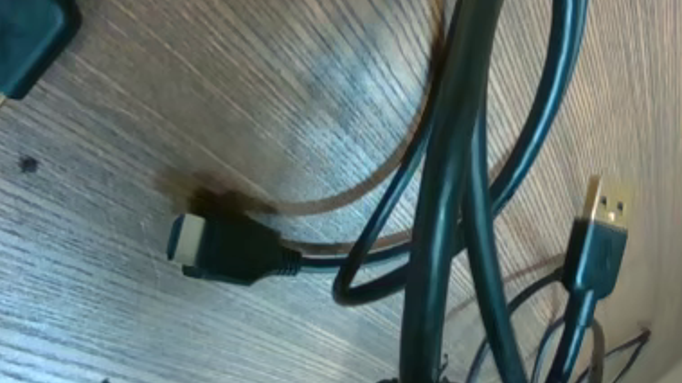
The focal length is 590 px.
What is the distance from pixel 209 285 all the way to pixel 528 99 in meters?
0.138

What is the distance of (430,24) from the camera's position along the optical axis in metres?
0.179

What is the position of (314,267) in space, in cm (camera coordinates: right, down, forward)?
(-0.9, 2.8, 22.3)

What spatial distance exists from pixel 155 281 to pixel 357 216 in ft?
0.236

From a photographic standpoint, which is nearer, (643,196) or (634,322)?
(643,196)

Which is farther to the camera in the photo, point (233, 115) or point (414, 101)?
point (414, 101)

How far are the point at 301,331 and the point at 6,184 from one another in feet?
0.430

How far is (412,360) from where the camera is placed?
81 millimetres

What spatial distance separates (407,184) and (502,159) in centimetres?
5.0

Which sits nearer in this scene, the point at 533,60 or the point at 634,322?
the point at 533,60

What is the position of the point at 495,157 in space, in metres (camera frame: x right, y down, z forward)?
(0.065, -0.014, 0.239)

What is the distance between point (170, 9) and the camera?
0.139m

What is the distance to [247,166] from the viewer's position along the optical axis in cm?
17.9

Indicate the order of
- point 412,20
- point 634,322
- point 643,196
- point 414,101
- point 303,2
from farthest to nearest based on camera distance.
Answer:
point 634,322
point 643,196
point 414,101
point 412,20
point 303,2

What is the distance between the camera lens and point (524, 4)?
0.193 meters

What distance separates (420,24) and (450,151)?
0.104 metres

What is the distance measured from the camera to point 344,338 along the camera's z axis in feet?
0.881

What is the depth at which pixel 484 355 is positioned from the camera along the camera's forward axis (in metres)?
0.363

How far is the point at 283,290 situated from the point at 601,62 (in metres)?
0.161

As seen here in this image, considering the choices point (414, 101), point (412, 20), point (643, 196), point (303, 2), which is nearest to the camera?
point (303, 2)

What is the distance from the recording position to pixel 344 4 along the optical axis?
16.0cm

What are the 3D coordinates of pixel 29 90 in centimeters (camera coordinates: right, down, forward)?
(-6.3, -2.1, 13.0)

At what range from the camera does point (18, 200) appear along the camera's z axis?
15.1 cm
